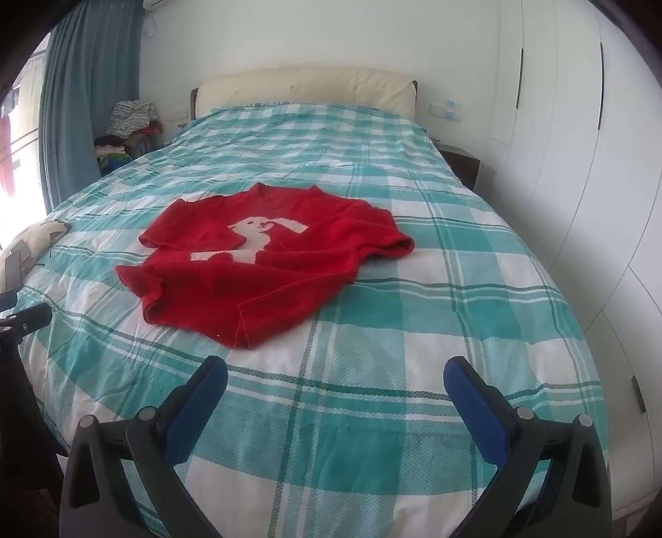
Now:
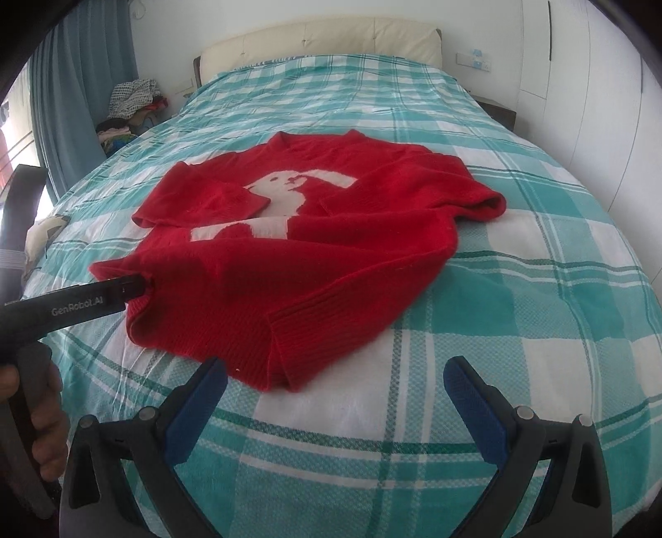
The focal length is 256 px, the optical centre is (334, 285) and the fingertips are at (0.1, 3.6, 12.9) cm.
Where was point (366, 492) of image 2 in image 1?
[285, 406]
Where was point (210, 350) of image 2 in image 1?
[201, 325]
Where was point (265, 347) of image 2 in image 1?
[235, 323]
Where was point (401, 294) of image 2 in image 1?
[317, 298]
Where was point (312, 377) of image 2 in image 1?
[261, 342]
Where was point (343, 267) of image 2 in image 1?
[285, 281]
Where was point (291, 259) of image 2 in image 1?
[256, 276]
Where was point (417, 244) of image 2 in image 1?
[332, 270]
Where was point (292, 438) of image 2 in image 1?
[245, 373]
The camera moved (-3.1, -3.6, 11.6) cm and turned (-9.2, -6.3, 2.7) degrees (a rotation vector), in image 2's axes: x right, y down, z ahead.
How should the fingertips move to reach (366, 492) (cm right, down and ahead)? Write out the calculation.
Same point in image 1: (285, 406)
Lens distortion: too large to triangulate
Depth by eye ≈ 10.2 cm
Right of the camera ≈ 1.7 cm
Down from the camera ≈ 11.0 cm
Offset = (right, down, depth) - fingertips = (1.7, 11.0, 10.2) - (0.1, 3.6, 12.9) = (1.6, 7.4, -2.7) cm
If I closed now, would that point be between the fingertips? no
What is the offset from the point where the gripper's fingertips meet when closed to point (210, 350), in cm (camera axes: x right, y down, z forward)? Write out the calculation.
Same point in image 1: (201, 325)
Lens distortion: noticeable, but triangulation still works here
Corrected for the turn = (201, 325) rotated by (9.2, 6.3, -2.7) degrees = (237, 288)
Disparity in y = 288 - 350 = -62 px
Pixels from centre = 288 - 285 = 3 px
Depth = (focal length × move down - pixels from centre × move ahead) / disparity = (256 × (-3.6) - 3 × 11.6) / (-62) = (-921.6 - 34.8) / (-62) = -956.4 / (-62) = 15.4 cm
Right of the camera ≈ -8.3 cm
Down from the camera ≈ 4.4 cm
Offset = (right, down, depth) - fingertips = (-8.3, 4.4, 15.4) - (0.1, 3.6, 12.9) = (-8.4, 0.8, 2.5) cm
If I closed now, would that point be between the fingertips? no
